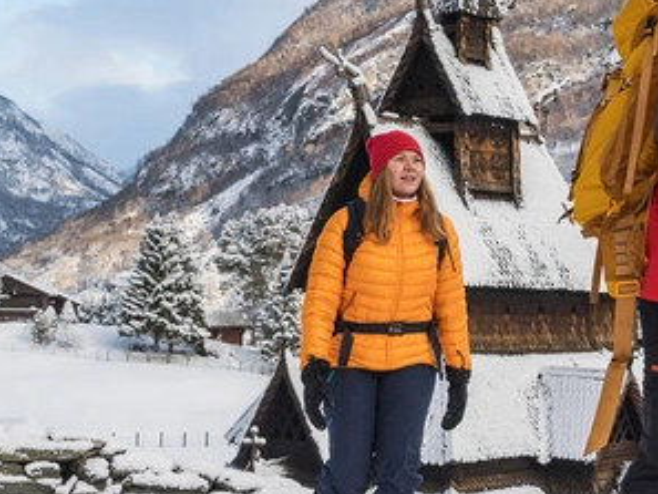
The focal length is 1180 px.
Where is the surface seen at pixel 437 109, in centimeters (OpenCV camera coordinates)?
(217, -268, 2282)

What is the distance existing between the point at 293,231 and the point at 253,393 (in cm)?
1986

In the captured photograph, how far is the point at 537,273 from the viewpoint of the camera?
21.7 meters

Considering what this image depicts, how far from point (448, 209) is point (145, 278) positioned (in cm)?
4360

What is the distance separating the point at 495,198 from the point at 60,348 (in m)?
44.3

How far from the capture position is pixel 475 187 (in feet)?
73.5

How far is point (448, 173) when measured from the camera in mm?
22371

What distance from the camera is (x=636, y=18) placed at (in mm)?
3581

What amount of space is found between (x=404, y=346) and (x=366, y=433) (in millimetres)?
430

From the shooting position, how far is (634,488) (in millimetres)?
3383

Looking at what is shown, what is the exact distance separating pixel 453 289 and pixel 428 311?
7.9 inches

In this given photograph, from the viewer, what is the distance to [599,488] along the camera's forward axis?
66.9 ft

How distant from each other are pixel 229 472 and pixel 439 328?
7141 mm

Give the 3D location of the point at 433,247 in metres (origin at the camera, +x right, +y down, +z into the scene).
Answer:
(0.51, 0.00, 5.54)

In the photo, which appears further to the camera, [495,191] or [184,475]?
[495,191]

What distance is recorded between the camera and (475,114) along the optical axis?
2250 cm

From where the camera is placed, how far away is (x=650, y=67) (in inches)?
134

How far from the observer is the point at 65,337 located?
221ft

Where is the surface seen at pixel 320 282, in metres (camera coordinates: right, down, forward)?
(-0.02, 0.16, 5.43)
